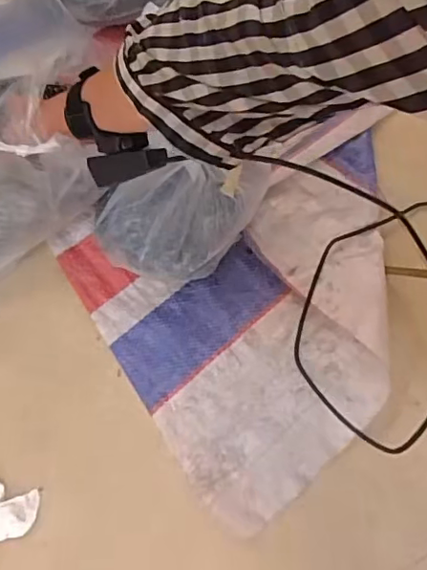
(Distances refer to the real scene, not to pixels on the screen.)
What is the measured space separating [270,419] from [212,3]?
462 mm

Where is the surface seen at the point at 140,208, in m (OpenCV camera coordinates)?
(-0.081, -0.087, 0.606)

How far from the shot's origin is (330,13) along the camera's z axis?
219 mm

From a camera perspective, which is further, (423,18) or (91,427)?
(91,427)

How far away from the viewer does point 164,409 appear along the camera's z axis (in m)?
0.63

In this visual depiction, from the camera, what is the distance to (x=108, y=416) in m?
0.62

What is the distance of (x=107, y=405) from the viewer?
627 millimetres

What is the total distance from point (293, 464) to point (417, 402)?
15.1 centimetres

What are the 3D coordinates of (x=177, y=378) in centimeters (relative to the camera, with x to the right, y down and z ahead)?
(-4.0, 9.4, 63.2)

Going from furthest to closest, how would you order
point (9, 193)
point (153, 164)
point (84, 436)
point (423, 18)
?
point (84, 436)
point (9, 193)
point (153, 164)
point (423, 18)

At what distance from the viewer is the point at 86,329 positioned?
25.14 inches

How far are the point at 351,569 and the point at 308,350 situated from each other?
0.659 feet

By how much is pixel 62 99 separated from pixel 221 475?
0.41 m

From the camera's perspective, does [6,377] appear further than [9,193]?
Yes

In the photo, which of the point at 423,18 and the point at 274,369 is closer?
the point at 423,18

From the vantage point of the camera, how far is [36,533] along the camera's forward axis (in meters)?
0.60

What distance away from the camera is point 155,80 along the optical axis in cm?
33.3

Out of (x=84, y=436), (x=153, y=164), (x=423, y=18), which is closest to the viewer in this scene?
(x=423, y=18)

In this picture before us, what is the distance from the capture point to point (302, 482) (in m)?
0.62

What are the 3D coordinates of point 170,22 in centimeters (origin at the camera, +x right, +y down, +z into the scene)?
(-2.7, -16.6, 32.1)

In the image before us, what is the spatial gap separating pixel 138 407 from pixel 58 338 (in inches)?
4.56

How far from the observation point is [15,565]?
1.947ft

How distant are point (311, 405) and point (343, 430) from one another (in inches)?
1.53
